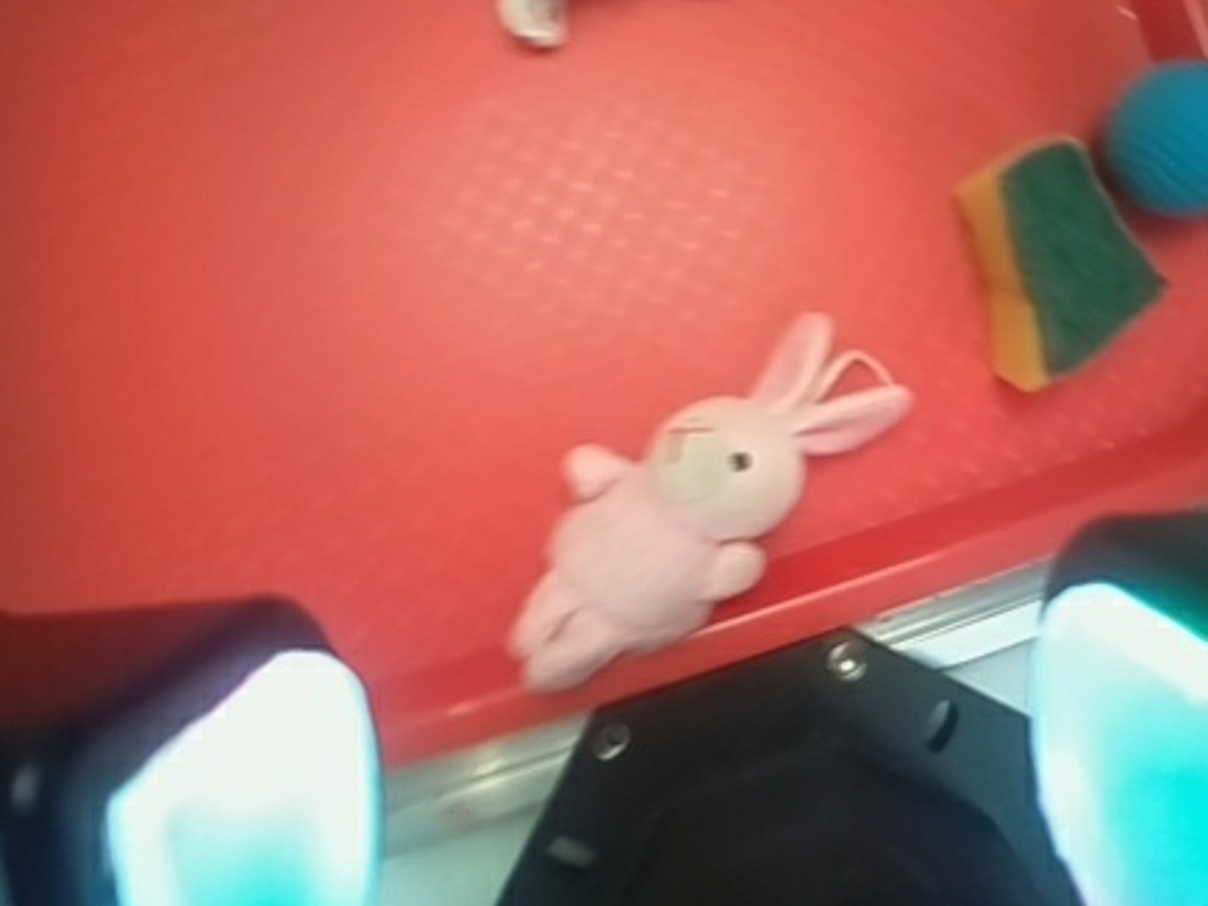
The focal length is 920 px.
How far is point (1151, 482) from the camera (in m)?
0.232
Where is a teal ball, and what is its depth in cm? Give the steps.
Position in the image: (1187, 137)
Endpoints: (1187, 62), (1187, 215)
Size in the image = 215 - 62 = 153 px
Physical size ≈ 3.8 cm
Distance = focal length × physical size / size in the image = 920 × 3.8 / 153 = 22.8 cm
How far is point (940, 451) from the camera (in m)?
0.244
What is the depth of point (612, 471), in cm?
21.7
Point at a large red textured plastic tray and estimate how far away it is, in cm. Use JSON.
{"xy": [267, 268], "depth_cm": 23.6}
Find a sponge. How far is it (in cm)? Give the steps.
Position in the image: (1070, 276)
Endpoints: (1000, 165), (1095, 354)
Size in the image = √((1095 - 1000)² + (354 - 165)²) = 212 px
Physical size ≈ 5.1 cm
Distance = focal length × physical size / size in the image = 920 × 5.1 / 212 = 22.1 cm
